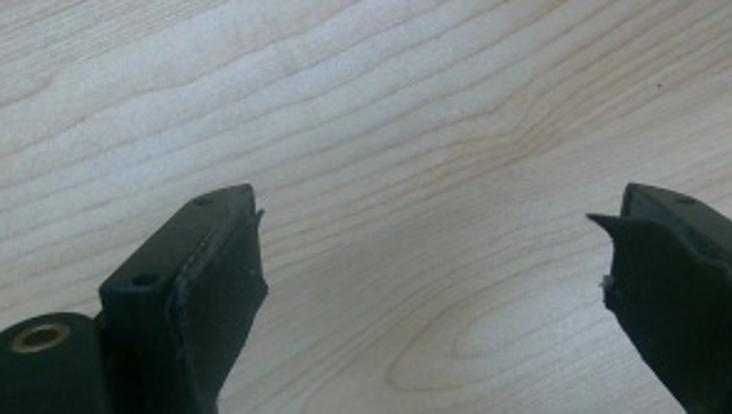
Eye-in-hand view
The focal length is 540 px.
<question>camera to point 566,33 distance pls
Give it in centimeters. Digits only.</question>
<answer>17.4</answer>
<question>Find the real distance, not the image one, between point 566,33 and point 214,296. Give it in centimeters. Digits only.</question>
<answer>14.3</answer>
<question>Please tell me whether point 423,303 or point 658,268 is farther from the camera.</question>
<answer>point 423,303</answer>
<question>Which is nearer in depth, point 529,241 or point 214,296?</question>
<answer>point 214,296</answer>
<question>From point 423,303, how far is point 286,140, in centimeters? Digits only.</question>
<answer>6.6</answer>
<question>Where along the depth axis is point 286,140, counting from the camera, in centimeters? Digits only.</question>
<answer>17.2</answer>
